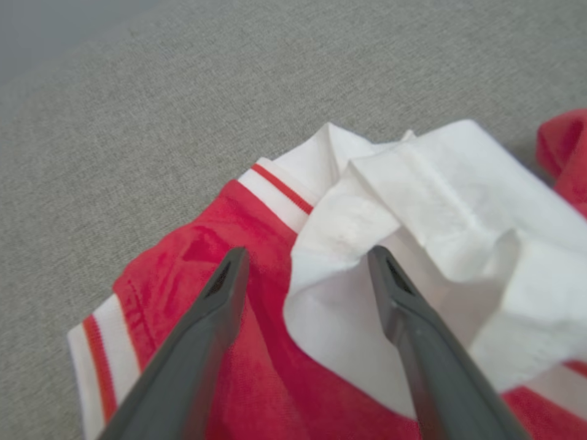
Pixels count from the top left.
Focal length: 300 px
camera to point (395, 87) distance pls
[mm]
154
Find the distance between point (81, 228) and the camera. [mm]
137
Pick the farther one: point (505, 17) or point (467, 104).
point (505, 17)
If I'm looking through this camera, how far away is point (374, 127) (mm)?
145
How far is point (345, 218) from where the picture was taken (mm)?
93
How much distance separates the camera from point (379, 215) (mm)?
94
